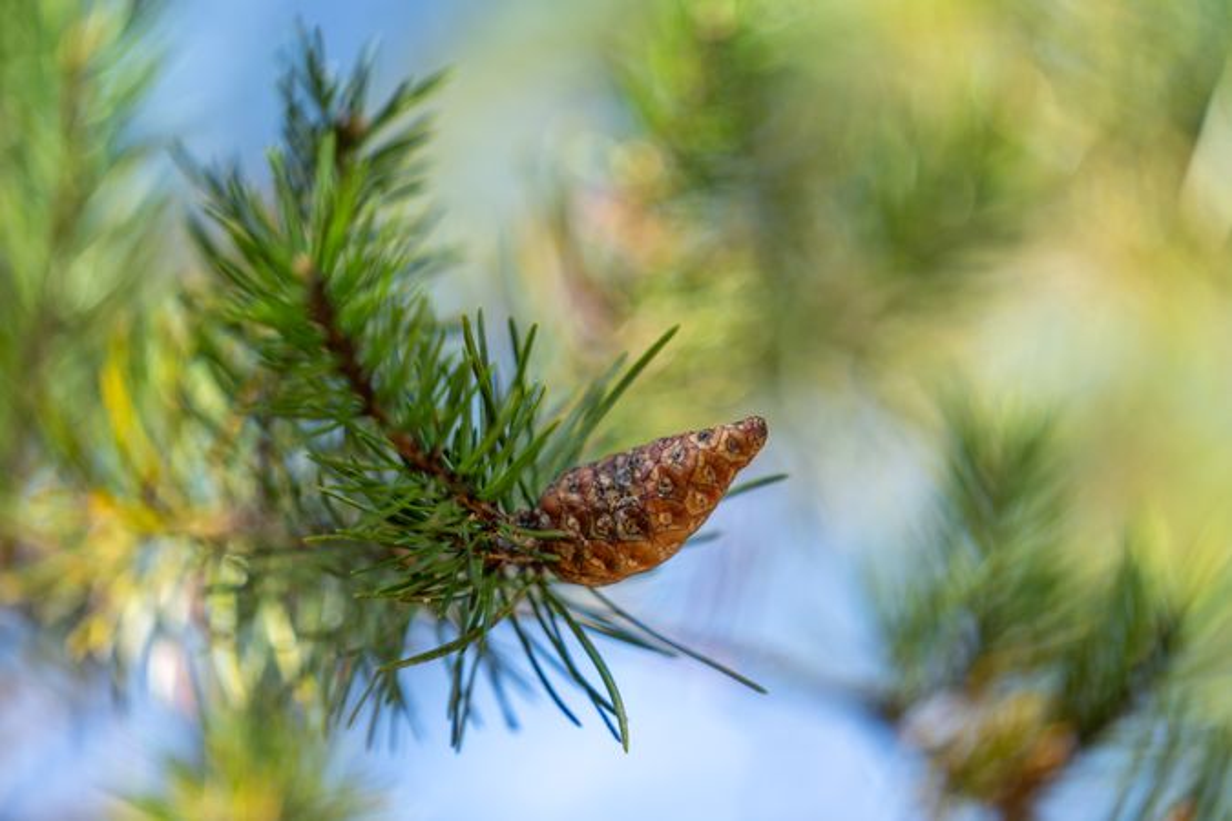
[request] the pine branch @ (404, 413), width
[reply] 3.1 inches
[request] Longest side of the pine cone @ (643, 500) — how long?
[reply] 1.7 inches
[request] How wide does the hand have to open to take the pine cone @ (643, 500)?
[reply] 0.8 inches
